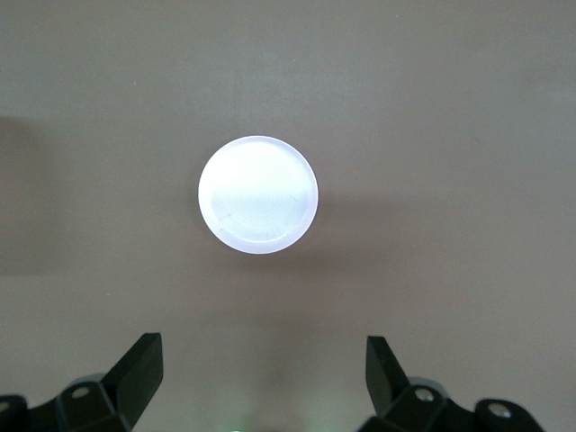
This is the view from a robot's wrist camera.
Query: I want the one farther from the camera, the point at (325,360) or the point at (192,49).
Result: Probably the point at (325,360).
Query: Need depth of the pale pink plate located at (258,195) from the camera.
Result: I'd say 55.0 centimetres.
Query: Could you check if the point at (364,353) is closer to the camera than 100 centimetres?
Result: yes
